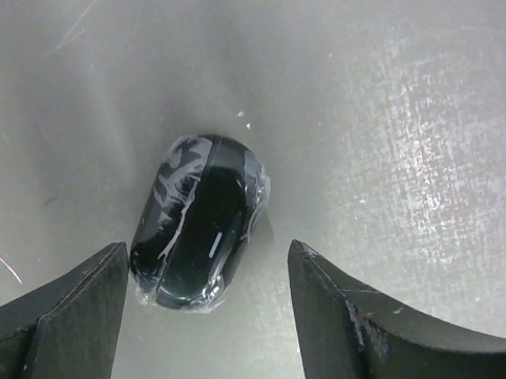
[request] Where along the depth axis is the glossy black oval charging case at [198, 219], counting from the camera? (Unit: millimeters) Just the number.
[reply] 144
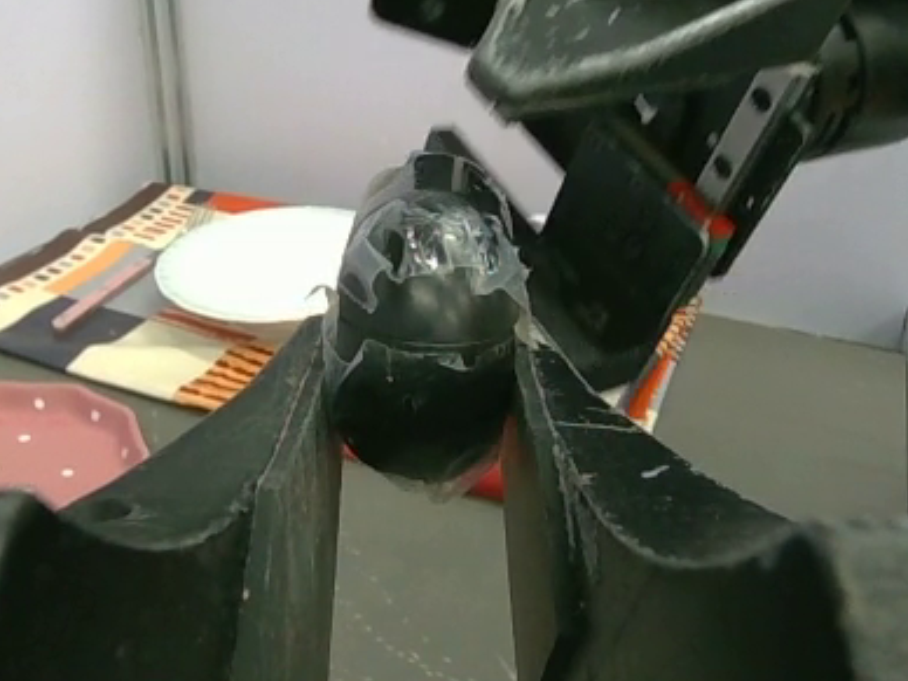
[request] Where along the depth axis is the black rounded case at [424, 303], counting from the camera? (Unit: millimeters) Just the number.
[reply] 112
